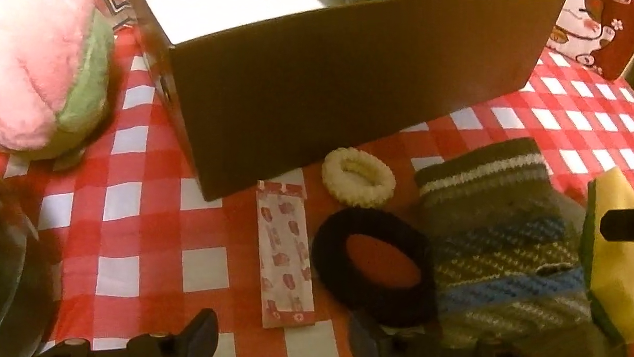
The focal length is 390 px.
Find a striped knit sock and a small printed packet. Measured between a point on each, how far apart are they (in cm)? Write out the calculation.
Striped knit sock: at (507, 246), depth ≈ 18.5 cm
Small printed packet: at (285, 257), depth ≈ 22.2 cm
Difference in the image plane ≈ 12.1 cm
Depth difference = 22.2 - 18.5 = 3.7 cm
Total distance = sqrt(difference in the image plane^2 + depth difference^2) = sqrt(12.1^2 + 3.7^2) = 12.7 cm
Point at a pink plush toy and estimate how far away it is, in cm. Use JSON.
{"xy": [0, 50], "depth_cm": 16.6}
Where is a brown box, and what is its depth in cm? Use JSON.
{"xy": [346, 86], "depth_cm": 21.9}
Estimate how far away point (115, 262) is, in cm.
22.8
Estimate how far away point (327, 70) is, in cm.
20.1
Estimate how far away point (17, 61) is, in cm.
17.5
